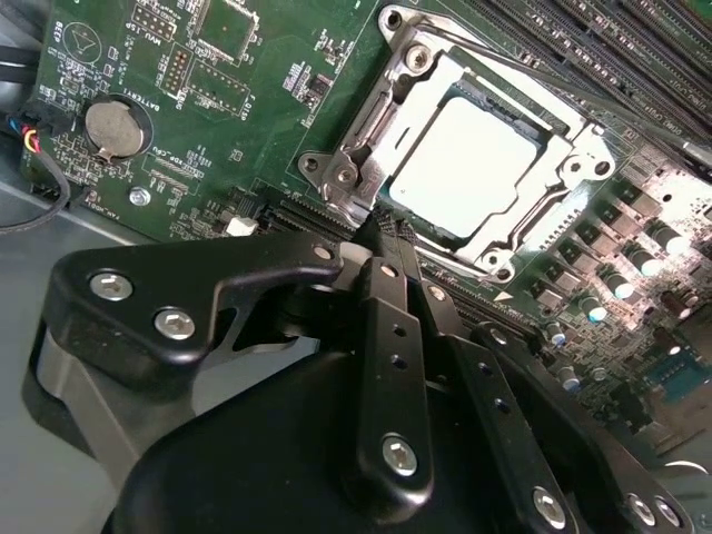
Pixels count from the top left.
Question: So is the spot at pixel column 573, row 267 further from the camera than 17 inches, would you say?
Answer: Nope

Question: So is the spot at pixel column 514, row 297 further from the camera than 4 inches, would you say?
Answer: Yep

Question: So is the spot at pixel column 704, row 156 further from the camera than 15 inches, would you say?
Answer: Nope

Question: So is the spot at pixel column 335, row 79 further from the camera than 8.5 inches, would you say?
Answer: Nope

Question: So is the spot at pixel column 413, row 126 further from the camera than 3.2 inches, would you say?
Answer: Yep

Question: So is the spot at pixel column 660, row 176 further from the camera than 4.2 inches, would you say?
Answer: Yep

